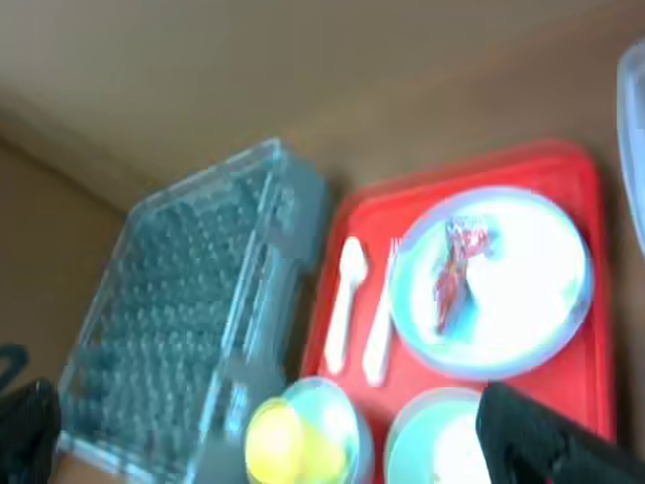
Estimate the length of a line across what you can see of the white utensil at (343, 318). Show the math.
Physical span ≈ 17.3 cm
Edges: (334, 373), (358, 239)
Apparent span = √((358 - 334)² + (373 - 239)²) = 136 px
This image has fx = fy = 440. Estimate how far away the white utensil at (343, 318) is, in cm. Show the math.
Depth = focal length · physical span / apparent span = 440 · 17.3 / 136 = 56.0 cm
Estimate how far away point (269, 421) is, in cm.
43.8
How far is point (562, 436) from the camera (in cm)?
6.9
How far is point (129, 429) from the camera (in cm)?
70.6
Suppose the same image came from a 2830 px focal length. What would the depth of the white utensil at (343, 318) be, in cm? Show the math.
Depth = focal length · physical span / apparent span = 2830 · 17.3 / 136 = 360.0 cm
